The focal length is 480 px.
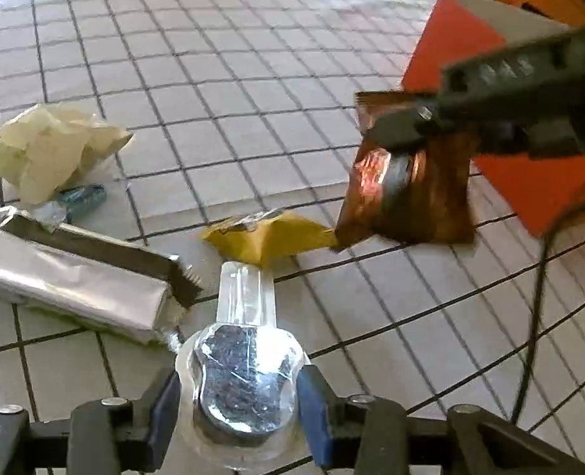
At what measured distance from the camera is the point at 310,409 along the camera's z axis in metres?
0.111

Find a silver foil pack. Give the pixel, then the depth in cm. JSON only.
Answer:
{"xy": [78, 277], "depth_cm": 20.7}

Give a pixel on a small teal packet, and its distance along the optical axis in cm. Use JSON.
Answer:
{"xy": [82, 200], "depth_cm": 24.6}

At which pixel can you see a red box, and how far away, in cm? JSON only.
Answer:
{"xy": [545, 184], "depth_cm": 34.1}

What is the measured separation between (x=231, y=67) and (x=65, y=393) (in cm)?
30.3

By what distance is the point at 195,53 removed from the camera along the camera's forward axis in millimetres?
398

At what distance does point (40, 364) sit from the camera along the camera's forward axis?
7.64 inches

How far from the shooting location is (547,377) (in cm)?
27.2

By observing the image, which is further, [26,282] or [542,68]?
[26,282]

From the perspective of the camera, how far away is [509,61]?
0.146 meters

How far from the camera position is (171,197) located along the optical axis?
0.282 m

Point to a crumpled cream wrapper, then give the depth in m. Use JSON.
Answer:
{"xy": [52, 153], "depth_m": 0.231}

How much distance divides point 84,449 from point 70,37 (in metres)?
0.405

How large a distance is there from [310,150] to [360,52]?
20.2cm

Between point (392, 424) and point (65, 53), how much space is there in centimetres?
39.3

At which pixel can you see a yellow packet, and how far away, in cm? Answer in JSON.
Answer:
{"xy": [269, 235], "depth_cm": 24.1}

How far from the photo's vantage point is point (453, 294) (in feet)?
0.964

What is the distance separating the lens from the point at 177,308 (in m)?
0.226

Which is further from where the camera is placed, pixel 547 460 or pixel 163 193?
pixel 163 193

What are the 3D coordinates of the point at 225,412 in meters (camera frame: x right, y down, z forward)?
(-0.018, 0.050, 0.128)

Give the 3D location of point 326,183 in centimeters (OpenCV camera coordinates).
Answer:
(2.4, -3.7, 32.8)

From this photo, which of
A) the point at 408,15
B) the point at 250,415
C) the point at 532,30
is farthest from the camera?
the point at 408,15
